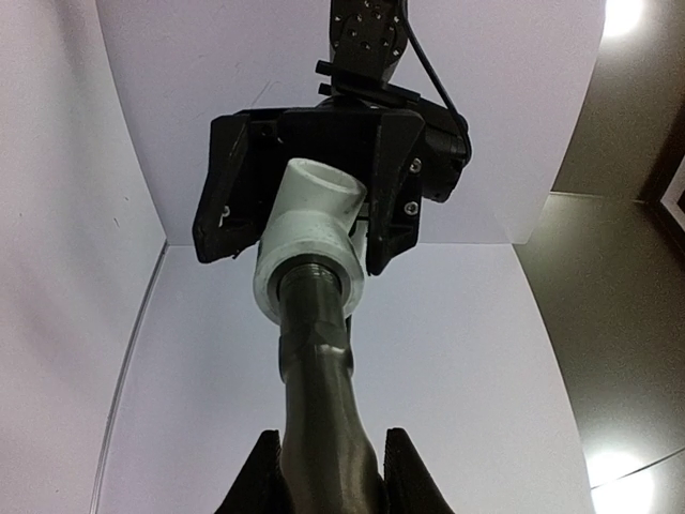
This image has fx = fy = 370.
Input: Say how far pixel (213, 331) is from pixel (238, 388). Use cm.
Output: 14.4 cm.
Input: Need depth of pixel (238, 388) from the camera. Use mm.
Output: 659 mm.
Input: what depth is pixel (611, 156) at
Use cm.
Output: 109.4 cm.
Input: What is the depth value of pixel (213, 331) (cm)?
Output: 74.2 cm.
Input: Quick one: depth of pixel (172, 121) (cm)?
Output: 66.4 cm.
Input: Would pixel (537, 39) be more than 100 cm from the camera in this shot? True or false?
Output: False.
